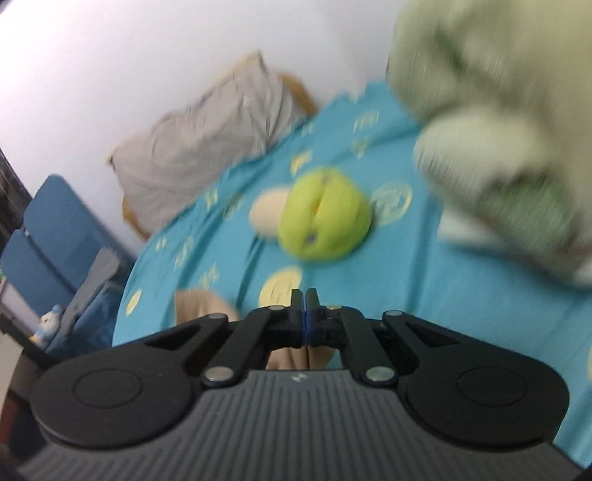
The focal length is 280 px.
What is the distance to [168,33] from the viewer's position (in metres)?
0.779

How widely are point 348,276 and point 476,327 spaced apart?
0.542 ft

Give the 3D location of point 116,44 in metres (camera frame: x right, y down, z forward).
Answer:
(-0.746, -0.750, 0.726)

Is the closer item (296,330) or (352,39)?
(296,330)

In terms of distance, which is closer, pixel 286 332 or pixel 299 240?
pixel 286 332

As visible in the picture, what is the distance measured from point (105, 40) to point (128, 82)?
24.5 cm

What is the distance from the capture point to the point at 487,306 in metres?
0.207

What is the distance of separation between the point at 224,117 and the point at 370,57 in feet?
1.877

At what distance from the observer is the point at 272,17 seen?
861 mm

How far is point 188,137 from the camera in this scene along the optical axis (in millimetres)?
833

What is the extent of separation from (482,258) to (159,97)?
1135mm

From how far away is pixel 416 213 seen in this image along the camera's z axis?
13.26 inches

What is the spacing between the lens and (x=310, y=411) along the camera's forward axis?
4.6 centimetres

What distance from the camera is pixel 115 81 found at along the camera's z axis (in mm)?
801

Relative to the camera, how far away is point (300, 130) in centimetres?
84.3

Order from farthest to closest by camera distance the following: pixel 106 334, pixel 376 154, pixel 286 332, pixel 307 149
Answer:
1. pixel 106 334
2. pixel 307 149
3. pixel 376 154
4. pixel 286 332

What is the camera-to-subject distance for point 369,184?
443mm

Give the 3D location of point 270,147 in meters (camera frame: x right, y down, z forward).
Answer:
(-0.099, -0.264, 0.849)

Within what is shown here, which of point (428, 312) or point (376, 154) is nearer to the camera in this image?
point (428, 312)

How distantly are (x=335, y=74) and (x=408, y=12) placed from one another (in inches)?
39.68

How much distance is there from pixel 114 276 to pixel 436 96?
109.2cm

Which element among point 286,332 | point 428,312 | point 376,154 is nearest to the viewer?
point 286,332

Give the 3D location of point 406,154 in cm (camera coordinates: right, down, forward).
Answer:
(18.5, -13.5, 45.0)
